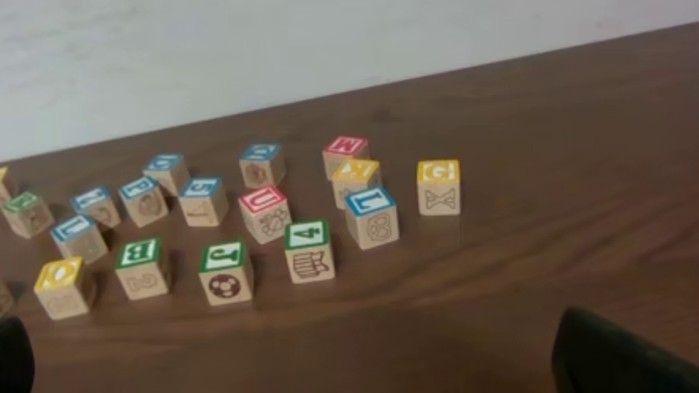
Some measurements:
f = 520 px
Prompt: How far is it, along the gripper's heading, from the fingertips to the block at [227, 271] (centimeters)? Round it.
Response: approximately 21 cm

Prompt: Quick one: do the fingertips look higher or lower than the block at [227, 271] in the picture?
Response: lower

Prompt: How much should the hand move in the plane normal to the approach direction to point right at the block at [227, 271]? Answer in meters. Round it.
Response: left 0.04 m; down 0.13 m

